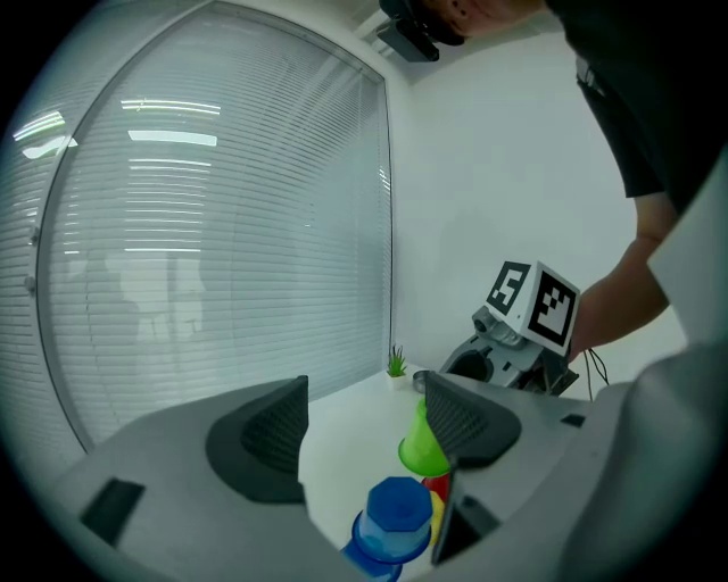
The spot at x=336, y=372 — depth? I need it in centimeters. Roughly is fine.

Approx. 53 centimeters

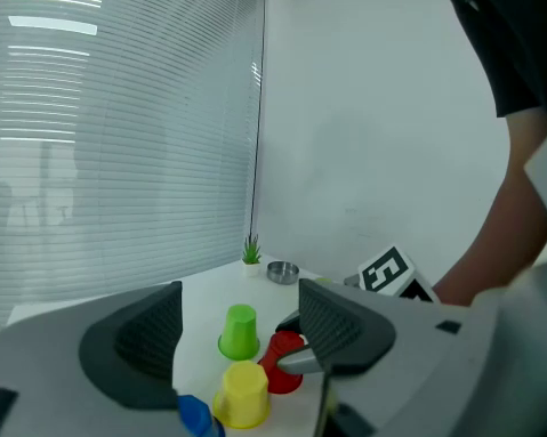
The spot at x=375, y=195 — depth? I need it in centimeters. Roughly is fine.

Approx. 54 centimeters

